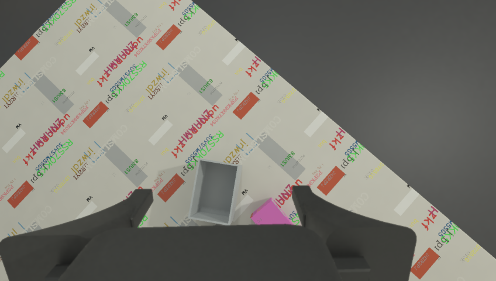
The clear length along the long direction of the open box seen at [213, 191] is 73 mm.
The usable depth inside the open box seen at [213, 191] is 45 mm.
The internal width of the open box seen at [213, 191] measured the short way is 50 mm.
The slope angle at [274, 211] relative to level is 0 deg.
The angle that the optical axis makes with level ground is 83 deg.
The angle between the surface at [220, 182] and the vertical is 90 deg.
